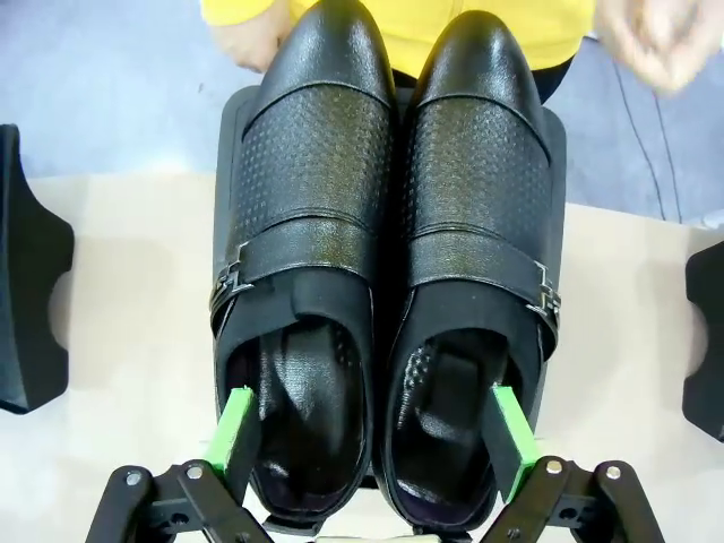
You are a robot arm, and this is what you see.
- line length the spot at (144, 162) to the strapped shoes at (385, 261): 139.0 cm
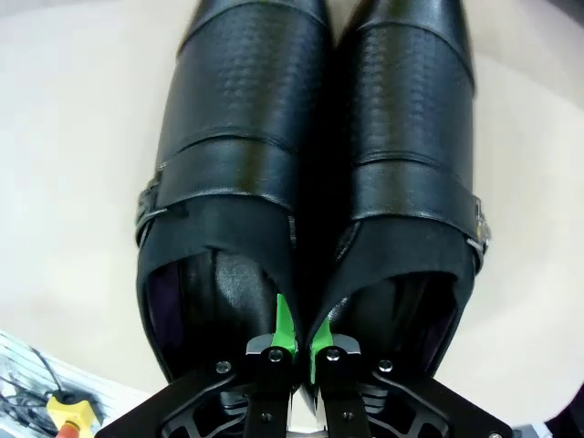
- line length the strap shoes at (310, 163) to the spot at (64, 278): 23.3 cm
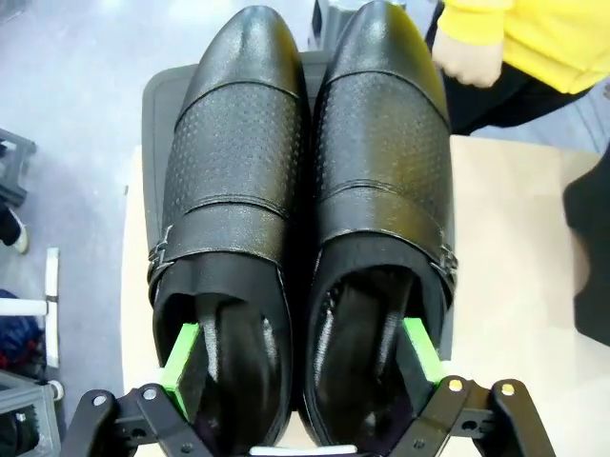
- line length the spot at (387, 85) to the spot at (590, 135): 168.8 cm
